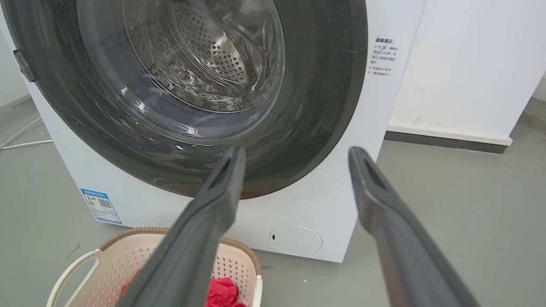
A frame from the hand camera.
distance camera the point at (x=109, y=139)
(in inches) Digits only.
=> 17.9
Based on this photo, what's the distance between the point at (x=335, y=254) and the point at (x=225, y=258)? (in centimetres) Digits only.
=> 24.0
